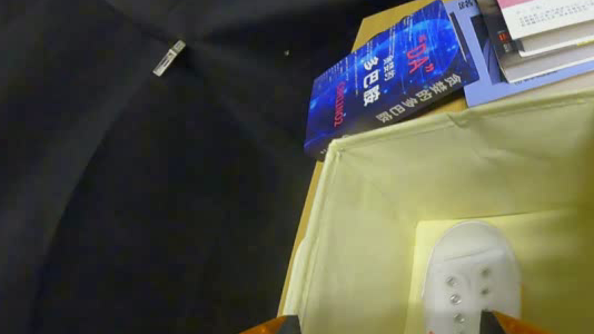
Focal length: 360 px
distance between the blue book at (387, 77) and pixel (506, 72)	0.137 m.
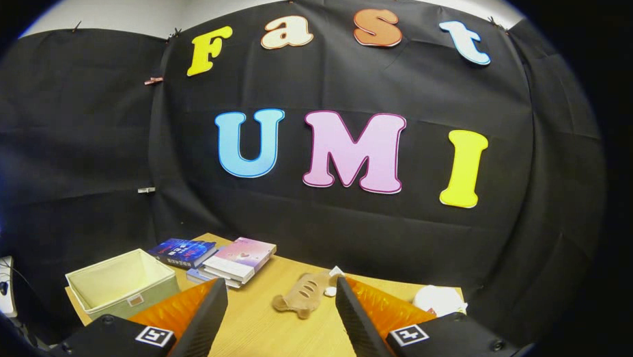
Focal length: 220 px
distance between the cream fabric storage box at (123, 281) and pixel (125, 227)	0.619 m.
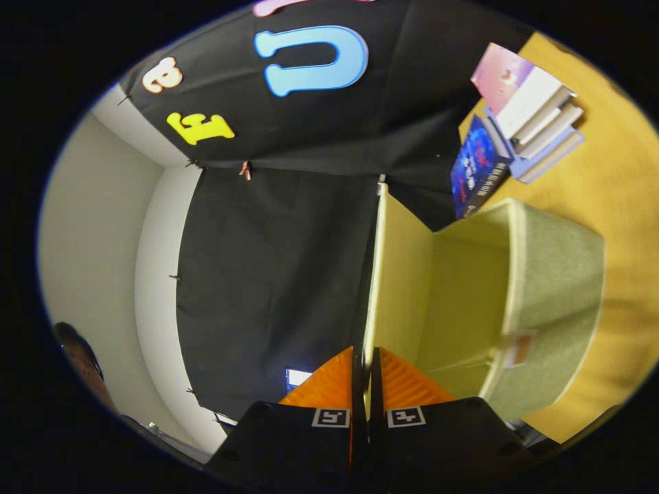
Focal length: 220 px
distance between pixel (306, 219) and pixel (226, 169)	0.655 m.
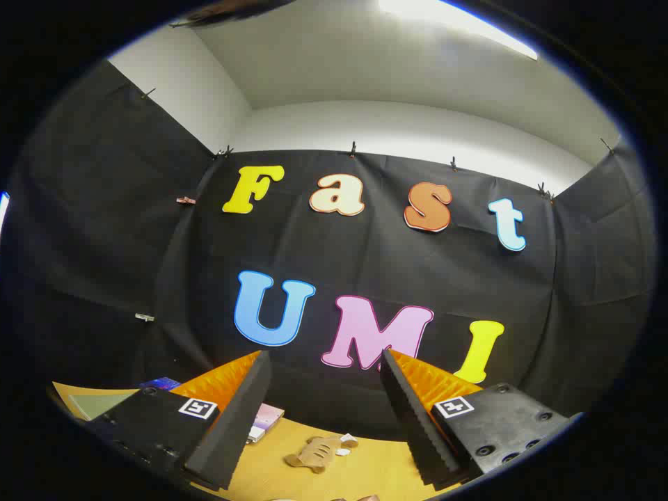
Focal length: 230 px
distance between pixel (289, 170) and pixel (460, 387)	1.141 m.
